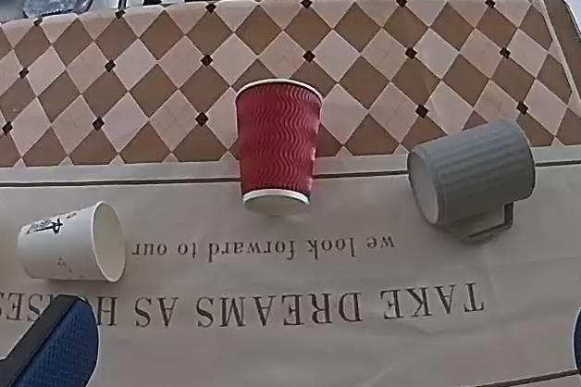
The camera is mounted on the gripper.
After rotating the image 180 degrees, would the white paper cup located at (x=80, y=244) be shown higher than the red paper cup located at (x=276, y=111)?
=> yes
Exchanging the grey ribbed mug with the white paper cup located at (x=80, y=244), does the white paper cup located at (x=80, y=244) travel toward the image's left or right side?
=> right
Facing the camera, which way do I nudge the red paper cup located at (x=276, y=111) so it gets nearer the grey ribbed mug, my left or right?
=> left
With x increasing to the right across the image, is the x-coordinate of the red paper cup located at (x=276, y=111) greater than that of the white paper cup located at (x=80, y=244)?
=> yes
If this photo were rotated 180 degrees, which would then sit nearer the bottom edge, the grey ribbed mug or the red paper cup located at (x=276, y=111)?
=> the red paper cup
